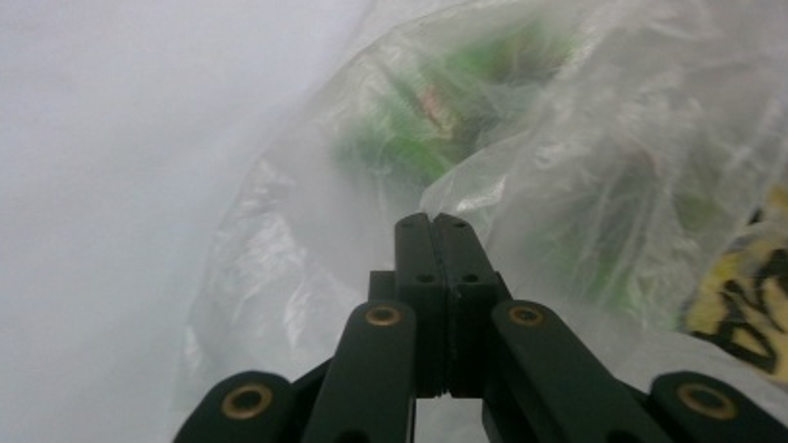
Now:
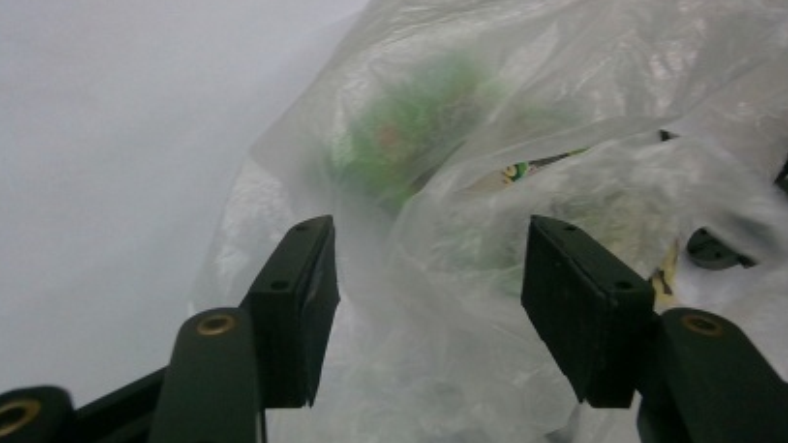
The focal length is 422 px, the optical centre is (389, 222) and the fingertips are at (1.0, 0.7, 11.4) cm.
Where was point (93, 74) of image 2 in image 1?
[76, 49]
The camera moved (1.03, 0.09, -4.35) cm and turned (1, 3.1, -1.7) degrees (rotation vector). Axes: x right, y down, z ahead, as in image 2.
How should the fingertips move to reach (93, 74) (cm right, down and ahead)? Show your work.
Match in image 1: (76, 49)
Lens distortion: small
Corrected for the turn = (76, 49) rotated by (-1, -3.1, 1.7) degrees = (47, 41)
Disparity in x = 47 − 93 = -46 px
Pixels from centre = 47 − 389 = -342 px
Depth = (focal length × move right − pixels from centre × move ahead) / disparity = (422 × 1.03 − (-342) × (-4.35)) / (-46) = (434.66 − 1487.7) / (-46) = -1053.04 / (-46) = 22.9 cm
Right of the camera ≈ -16.2 cm
Down from the camera ≈ -8.2 cm
Offset = (right, down, depth) − fingertips = (-16.2, -8.2, 22.9) − (1.0, 0.7, 11.4) = (-17.2, -8.9, 11.5) cm
Between the fingers? no
